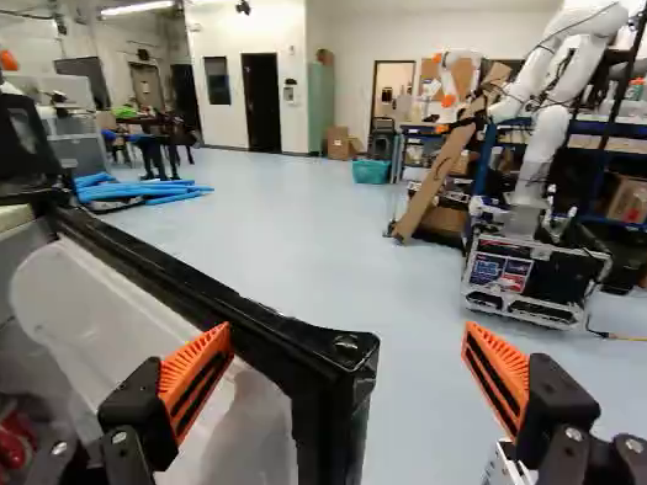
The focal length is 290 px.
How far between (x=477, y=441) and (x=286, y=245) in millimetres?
1764

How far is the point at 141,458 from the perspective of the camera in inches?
3.75

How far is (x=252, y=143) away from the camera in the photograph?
728.6cm

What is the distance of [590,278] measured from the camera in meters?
1.20

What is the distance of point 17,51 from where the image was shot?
5.74 m

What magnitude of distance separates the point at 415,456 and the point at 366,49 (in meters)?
6.95

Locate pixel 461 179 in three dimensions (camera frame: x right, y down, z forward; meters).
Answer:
(1.269, -0.579, 2.655)

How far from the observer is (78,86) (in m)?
3.20

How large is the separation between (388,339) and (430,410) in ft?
1.26

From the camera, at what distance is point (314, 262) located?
2.05m

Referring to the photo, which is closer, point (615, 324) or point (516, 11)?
point (615, 324)

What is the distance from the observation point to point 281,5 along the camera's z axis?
19.733 feet

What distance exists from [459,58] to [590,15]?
353.8cm

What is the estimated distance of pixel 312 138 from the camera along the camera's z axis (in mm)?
6684

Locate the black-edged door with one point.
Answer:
[329, 432]

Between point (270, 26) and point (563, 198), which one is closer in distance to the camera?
point (563, 198)

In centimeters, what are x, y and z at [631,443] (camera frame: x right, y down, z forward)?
(10.7, 7.0, 8.6)

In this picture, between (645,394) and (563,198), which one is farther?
(563,198)
